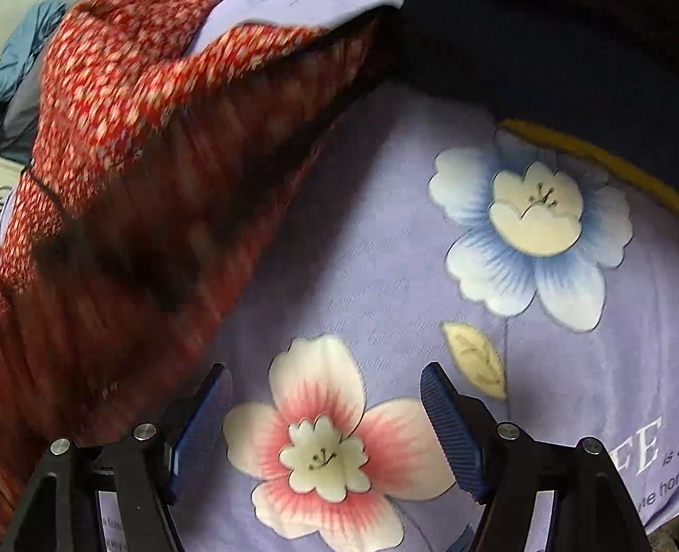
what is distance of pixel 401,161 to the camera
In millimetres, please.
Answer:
Its depth is about 187mm.
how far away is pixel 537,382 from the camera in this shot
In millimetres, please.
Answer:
Roughly 148mm from the viewpoint.
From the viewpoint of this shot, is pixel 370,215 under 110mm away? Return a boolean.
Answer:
False
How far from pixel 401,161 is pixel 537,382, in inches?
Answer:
6.1in
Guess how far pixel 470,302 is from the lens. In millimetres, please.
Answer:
Close to 165mm.
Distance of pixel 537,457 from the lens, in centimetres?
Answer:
About 6.1cm.
